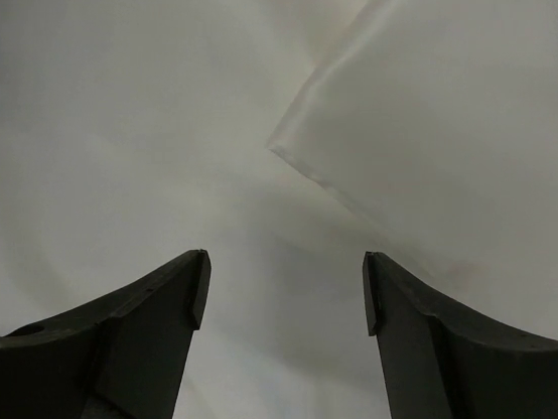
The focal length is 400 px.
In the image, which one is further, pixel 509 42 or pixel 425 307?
pixel 509 42

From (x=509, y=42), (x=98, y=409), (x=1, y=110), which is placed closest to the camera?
(x=98, y=409)

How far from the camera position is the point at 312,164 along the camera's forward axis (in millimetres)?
196

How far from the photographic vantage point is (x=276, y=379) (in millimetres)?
216

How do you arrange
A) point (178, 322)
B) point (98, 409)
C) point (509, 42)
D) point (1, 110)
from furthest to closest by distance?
point (1, 110), point (509, 42), point (178, 322), point (98, 409)

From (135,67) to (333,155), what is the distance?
10.6cm

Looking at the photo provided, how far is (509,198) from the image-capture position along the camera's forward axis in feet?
0.626

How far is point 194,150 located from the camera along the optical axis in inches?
7.85

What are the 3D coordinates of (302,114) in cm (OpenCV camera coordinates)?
(1.2, -4.6, 19.1)

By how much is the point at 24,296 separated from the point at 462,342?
0.229m

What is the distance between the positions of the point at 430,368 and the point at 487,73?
156 millimetres

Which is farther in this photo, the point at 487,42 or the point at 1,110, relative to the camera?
the point at 1,110

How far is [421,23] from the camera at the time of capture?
7.06 inches

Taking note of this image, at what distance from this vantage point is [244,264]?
0.207 m

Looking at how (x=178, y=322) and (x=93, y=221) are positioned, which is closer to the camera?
(x=178, y=322)

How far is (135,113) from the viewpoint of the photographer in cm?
19.9

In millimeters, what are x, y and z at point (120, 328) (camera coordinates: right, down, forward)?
(-34, 26, 87)

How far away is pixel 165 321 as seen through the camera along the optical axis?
11.4cm

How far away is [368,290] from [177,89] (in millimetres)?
130

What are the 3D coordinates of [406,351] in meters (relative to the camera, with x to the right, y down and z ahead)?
(0.032, 0.036, 0.098)

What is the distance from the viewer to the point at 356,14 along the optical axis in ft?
0.594

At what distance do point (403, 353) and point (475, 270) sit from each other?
0.394 feet

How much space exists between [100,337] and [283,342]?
0.146 m
